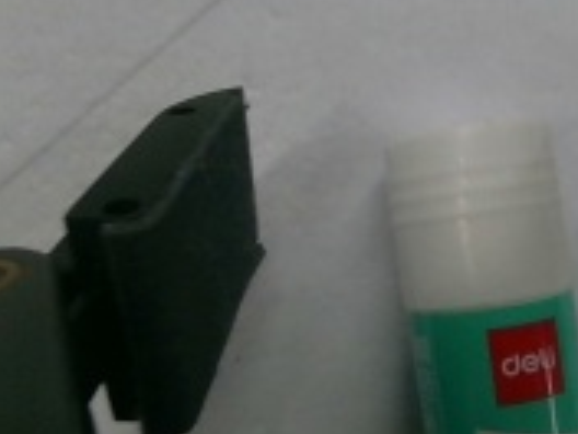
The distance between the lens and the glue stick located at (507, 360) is 9.2 cm.
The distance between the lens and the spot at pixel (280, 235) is 12.1 cm.
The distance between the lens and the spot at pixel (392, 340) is 11.8 cm.
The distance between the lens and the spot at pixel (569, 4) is 11.5 cm.
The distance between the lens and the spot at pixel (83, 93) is 12.6 cm.
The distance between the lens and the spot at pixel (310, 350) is 12.0 cm.
